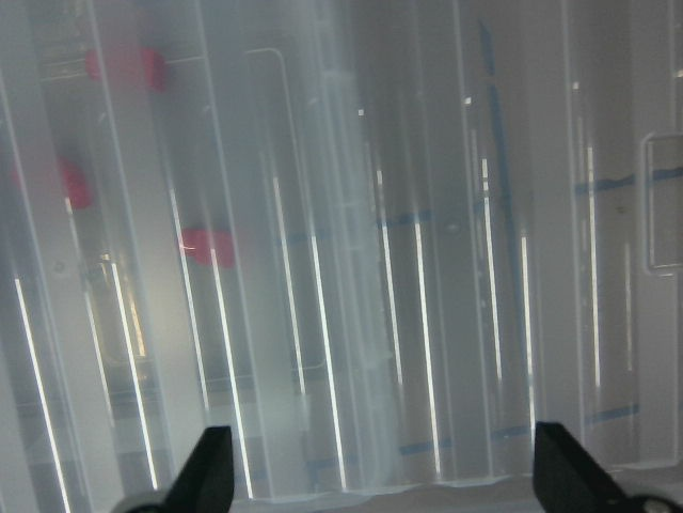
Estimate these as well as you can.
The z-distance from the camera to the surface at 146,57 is 30.1 centimeters.
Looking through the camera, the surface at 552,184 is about 30.3 centimeters away.
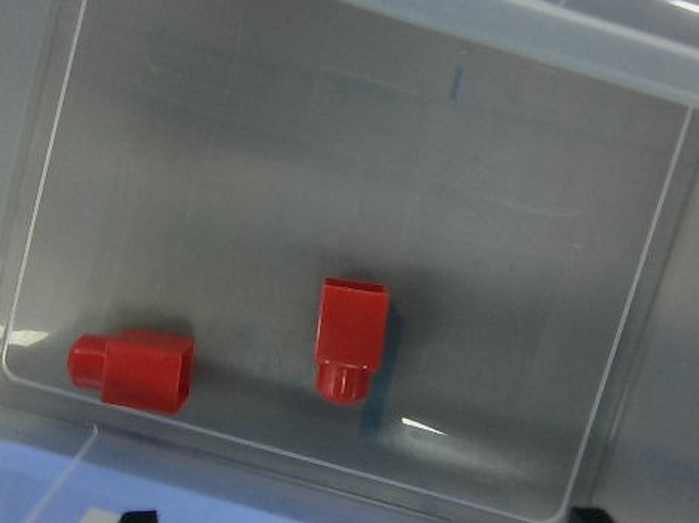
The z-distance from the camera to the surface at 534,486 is 37.0 centimeters.
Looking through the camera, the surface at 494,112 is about 35.1 centimeters away.
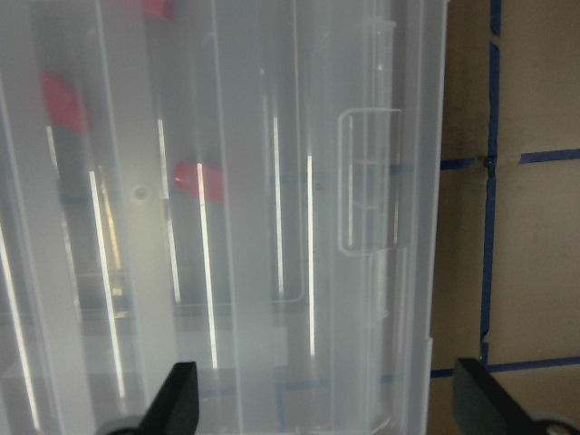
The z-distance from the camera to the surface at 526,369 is 48.1 centimeters.
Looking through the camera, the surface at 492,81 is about 40.4 centimeters away.
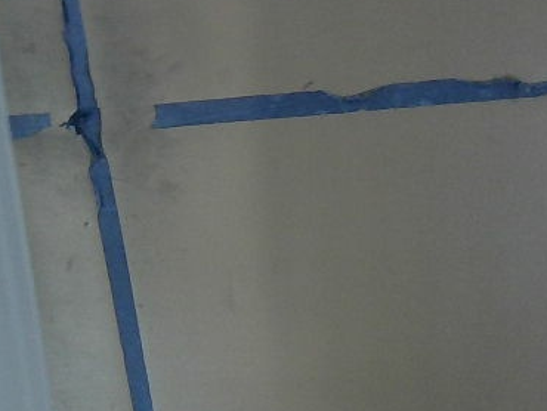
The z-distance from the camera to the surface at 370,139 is 28.5 centimeters.
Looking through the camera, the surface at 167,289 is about 31.6 centimeters away.
